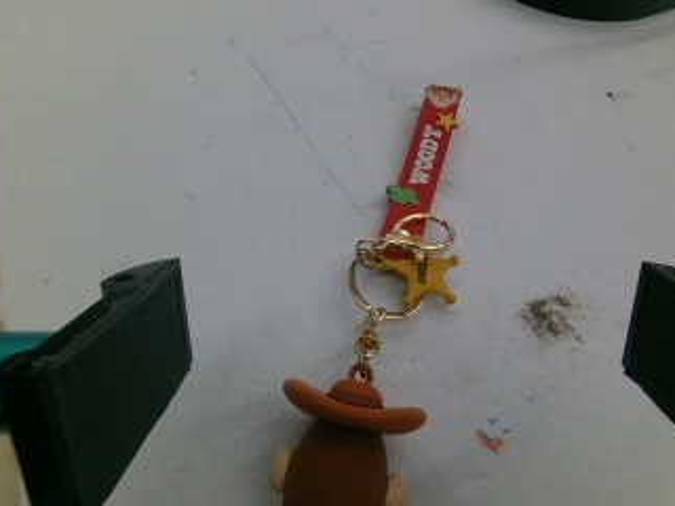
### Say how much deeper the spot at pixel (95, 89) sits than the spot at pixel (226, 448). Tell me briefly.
0.100 m behind.

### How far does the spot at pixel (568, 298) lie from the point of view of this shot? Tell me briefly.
Estimated at 0.175 m.

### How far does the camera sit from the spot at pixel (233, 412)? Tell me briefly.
Depth: 0.150 m.

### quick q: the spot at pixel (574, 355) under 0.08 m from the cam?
No

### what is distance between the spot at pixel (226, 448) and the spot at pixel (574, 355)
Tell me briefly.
Somewhere around 0.124 m.

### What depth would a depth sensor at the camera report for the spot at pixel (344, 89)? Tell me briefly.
Maybe 0.248 m.

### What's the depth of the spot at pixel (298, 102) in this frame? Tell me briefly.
I'd estimate 0.241 m.

